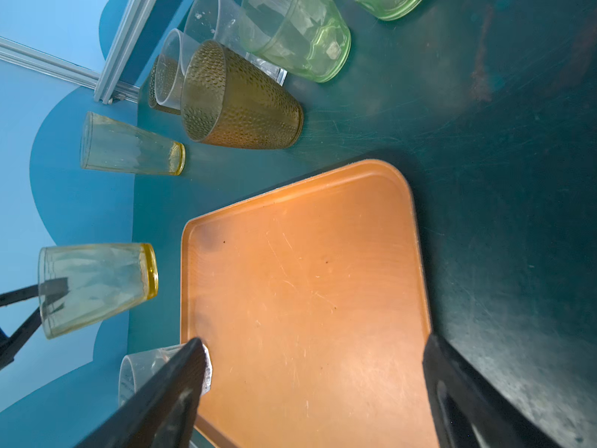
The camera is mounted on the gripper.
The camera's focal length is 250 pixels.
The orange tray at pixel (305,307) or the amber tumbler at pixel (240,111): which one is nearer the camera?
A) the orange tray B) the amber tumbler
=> B)
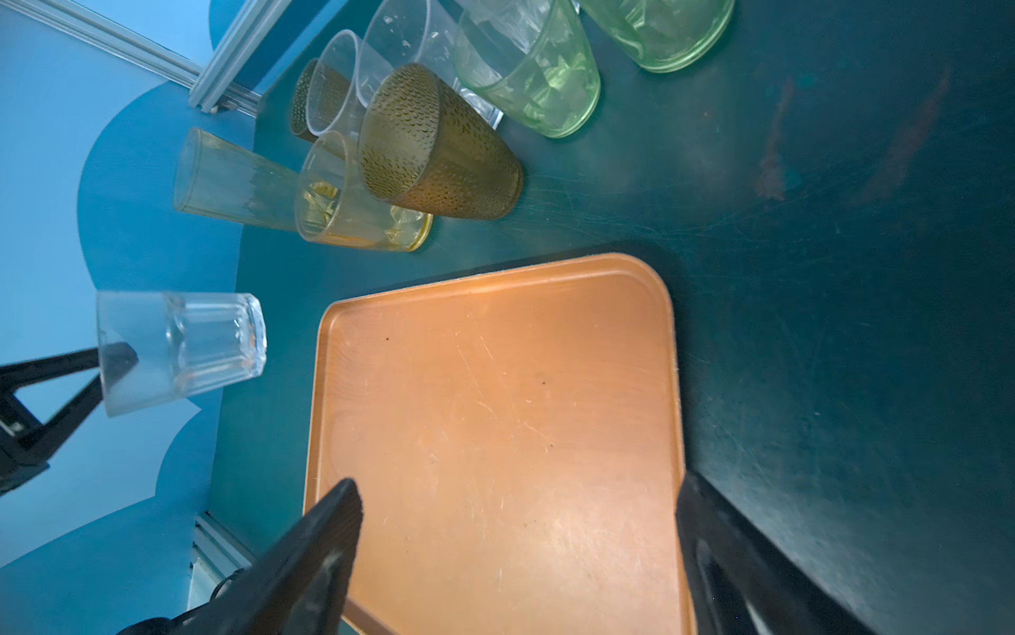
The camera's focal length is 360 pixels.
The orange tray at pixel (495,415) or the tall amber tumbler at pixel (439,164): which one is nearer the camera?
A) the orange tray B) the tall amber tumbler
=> B)
